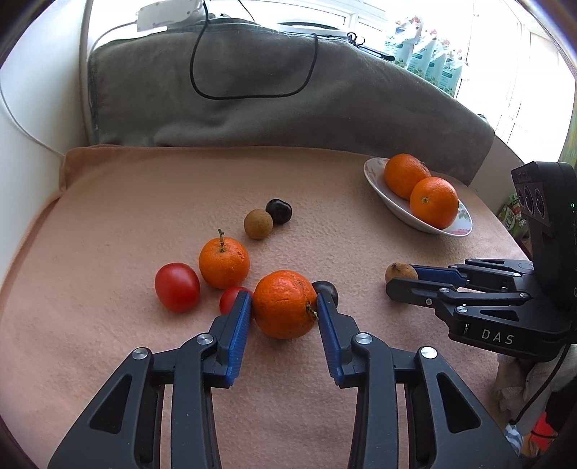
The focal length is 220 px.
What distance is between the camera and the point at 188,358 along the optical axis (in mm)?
66

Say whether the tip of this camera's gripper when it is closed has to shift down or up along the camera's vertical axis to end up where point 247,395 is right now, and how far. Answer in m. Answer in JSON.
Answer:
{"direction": "down", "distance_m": 0.053}

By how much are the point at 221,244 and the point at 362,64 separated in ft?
1.000

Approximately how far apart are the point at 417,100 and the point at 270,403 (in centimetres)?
43.7

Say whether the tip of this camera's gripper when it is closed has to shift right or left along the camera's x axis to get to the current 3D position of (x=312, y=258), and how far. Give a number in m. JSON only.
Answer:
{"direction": "right", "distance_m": 0.024}

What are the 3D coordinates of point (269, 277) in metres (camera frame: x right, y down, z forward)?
(-0.009, 0.021, 0.124)

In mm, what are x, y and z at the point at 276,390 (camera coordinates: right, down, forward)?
(-5, 86, 106)

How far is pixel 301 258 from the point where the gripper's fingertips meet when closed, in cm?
5.9

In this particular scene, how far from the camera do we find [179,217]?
0.644ft

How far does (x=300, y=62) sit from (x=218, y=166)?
0.182m

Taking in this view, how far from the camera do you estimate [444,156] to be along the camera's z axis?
366mm

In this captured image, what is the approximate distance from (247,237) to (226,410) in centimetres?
14.0

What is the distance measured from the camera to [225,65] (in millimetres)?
207

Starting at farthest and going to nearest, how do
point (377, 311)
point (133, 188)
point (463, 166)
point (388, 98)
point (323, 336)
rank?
point (463, 166)
point (388, 98)
point (133, 188)
point (377, 311)
point (323, 336)

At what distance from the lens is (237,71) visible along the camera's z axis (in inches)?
8.53

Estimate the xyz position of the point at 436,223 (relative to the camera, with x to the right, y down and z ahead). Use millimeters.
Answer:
(172, -19, 208)

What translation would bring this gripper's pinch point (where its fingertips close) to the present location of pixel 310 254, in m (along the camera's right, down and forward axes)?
(0.022, -0.023, 0.058)

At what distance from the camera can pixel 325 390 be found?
4.22 inches

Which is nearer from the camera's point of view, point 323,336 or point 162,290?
point 323,336

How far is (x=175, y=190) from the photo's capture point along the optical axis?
0.224 m

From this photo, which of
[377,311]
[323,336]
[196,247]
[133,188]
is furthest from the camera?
[133,188]

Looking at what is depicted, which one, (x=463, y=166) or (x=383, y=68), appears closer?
(x=383, y=68)

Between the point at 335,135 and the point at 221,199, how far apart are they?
201 mm

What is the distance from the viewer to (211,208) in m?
0.213

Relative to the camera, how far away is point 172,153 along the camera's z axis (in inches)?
10.75

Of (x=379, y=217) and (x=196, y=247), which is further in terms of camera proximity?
(x=379, y=217)

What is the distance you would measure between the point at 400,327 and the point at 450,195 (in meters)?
0.164
